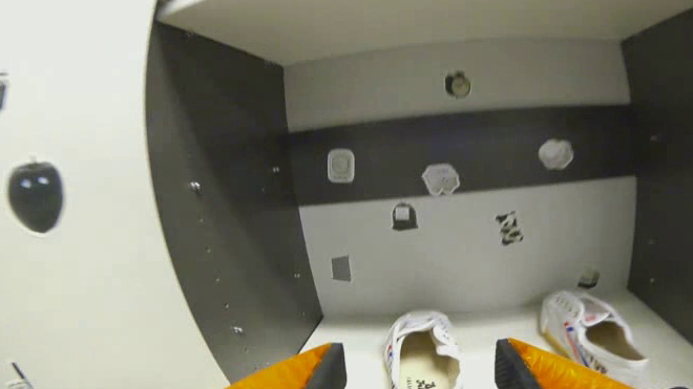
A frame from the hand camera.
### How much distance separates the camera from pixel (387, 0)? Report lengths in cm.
27

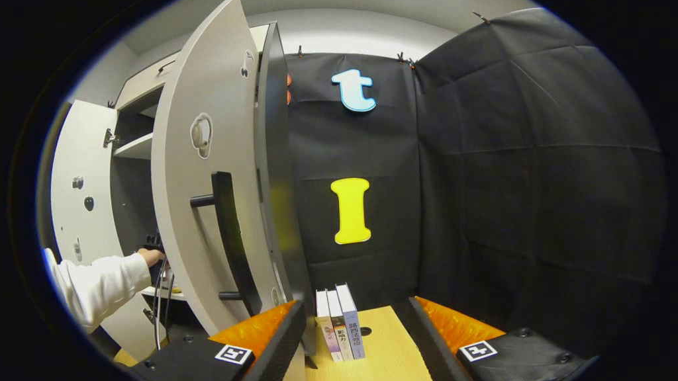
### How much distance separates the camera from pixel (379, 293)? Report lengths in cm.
97

